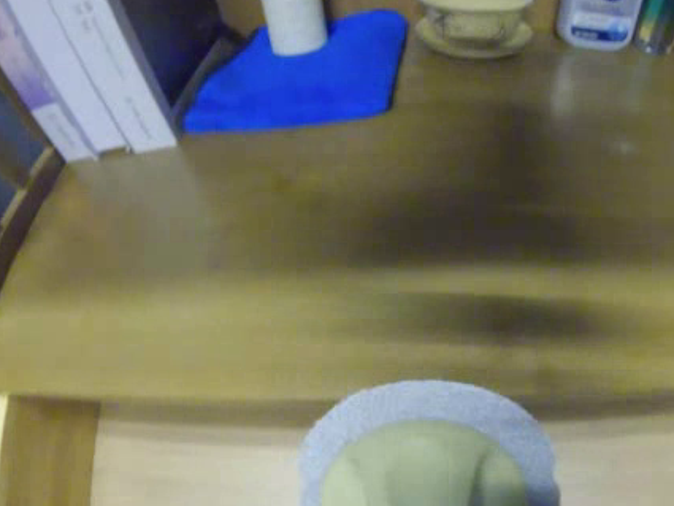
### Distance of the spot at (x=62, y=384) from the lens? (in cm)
The spot at (x=62, y=384) has a depth from the camera of 23 cm.

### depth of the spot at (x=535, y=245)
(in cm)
From the lens, the spot at (x=535, y=245) is about 23 cm away.

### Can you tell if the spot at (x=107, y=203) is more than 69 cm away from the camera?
No.

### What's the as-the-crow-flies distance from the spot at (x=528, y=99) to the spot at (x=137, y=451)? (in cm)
distance from the spot at (x=528, y=99) to the spot at (x=137, y=451) is roughly 38 cm

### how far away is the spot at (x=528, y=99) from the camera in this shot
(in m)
The range from the camera to the spot at (x=528, y=99) is 0.31 m.

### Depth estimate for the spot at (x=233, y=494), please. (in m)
In this image, the depth of the spot at (x=233, y=494) is roughly 0.28 m.

